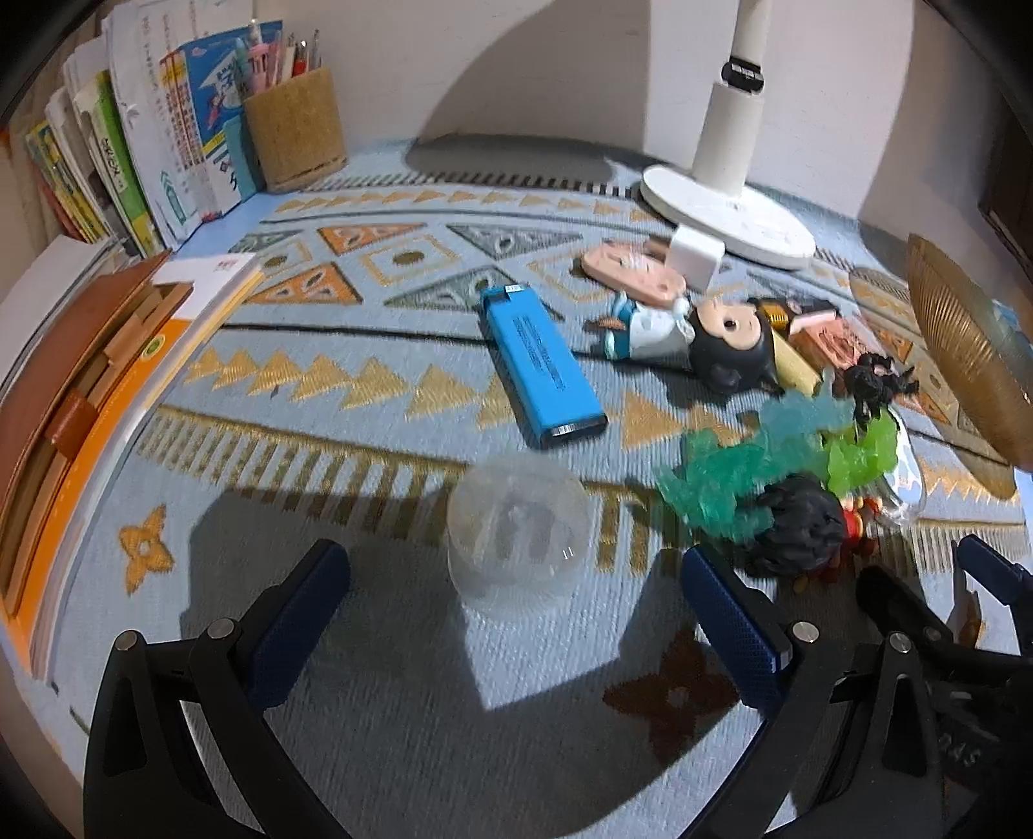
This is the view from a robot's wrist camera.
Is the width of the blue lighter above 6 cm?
Nope.
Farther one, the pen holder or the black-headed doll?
The more distant is the pen holder.
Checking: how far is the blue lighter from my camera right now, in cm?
It's about 14.2 cm away.
